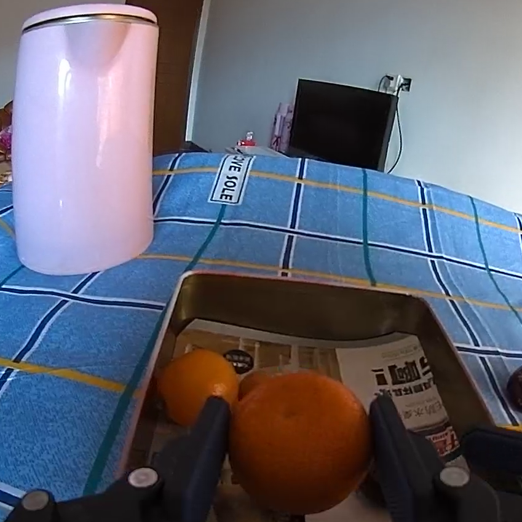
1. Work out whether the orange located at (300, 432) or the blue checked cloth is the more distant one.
the blue checked cloth
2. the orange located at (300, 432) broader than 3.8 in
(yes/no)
no
